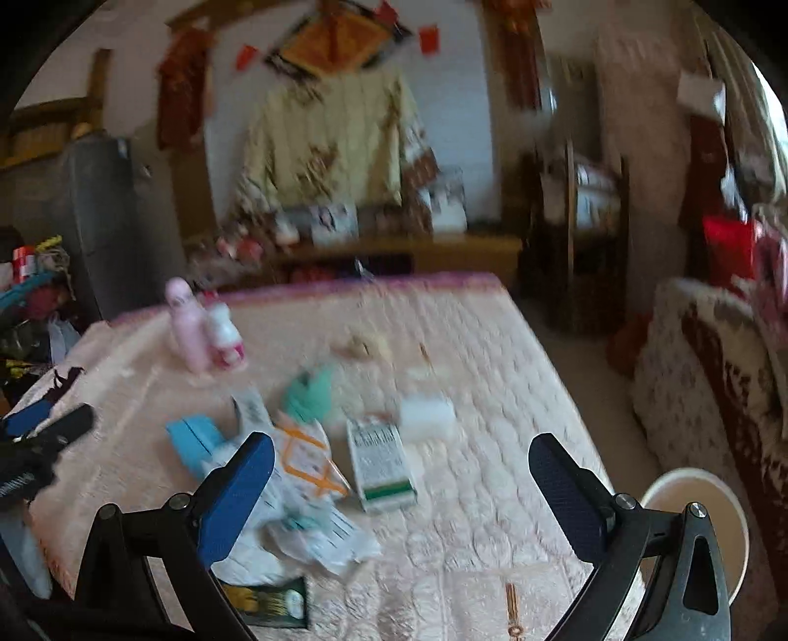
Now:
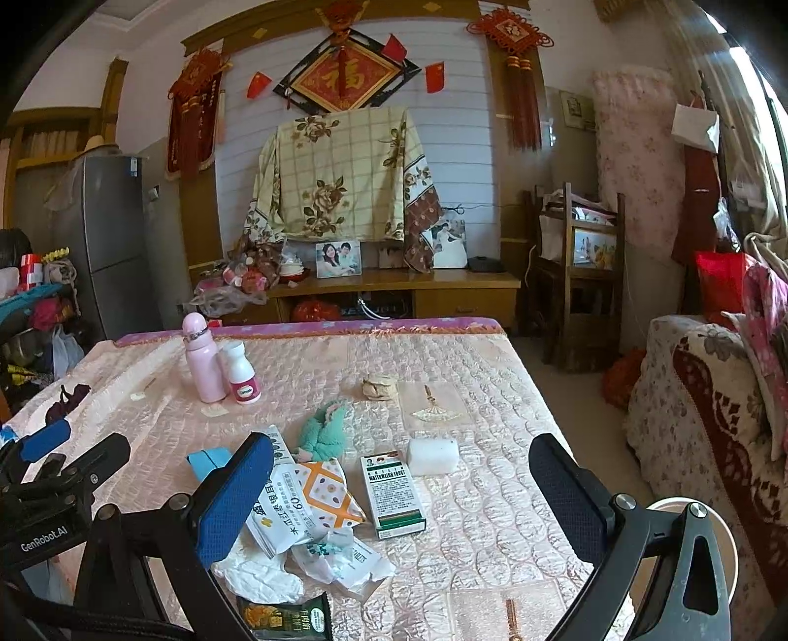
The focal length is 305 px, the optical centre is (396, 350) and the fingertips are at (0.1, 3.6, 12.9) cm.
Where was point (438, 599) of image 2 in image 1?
[429, 582]
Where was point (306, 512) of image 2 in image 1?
[283, 483]
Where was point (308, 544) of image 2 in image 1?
[283, 518]
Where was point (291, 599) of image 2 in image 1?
[269, 581]
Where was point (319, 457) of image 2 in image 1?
[302, 422]
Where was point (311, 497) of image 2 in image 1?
[289, 466]
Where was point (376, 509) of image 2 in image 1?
[361, 478]
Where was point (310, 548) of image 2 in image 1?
[285, 523]
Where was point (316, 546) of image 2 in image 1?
[291, 521]
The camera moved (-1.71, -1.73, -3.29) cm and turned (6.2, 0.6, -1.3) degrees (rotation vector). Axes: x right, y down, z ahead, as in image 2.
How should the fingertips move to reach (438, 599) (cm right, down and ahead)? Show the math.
Same point in image 1: (429, 582)
Lens distortion: too large to triangulate
Estimated depth ≈ 19.8 cm
Right of the camera ≈ 3.7 cm
Down from the camera ≈ 21.7 cm
From the fingertips = (right, down, depth) − fingertips = (3.7, 21.7, 19.8) − (0.1, 3.6, 12.9) = (3.6, 18.1, 6.9) cm
Between the fingers? no
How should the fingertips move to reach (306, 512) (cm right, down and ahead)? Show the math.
Same point in image 1: (283, 483)
Lens distortion: noticeable, but triangulation still works here
Corrected for the turn = (283, 483) rotated by (-6.2, -0.6, 1.3) degrees = (269, 522)
Shift in x = 269 − 306 = -37 px
Pixels from centre = 269 − 396 = -127 px
Depth = (focal length × move right − pixels from centre × move ahead) ÷ shift = (305 × (-1.71) − (-127) × (-3.29)) ÷ (-37) = (-521.55 − 417.83) ÷ (-37) = -939.38 ÷ (-37) = 25.4 cm
Right of the camera ≈ -8.7 cm
Down from the camera ≈ 15.5 cm
From the fingertips = (right, down, depth) − fingertips = (-8.7, 15.5, 25.4) − (0.1, 3.6, 12.9) = (-8.8, 11.9, 12.5) cm
Between the fingers? no
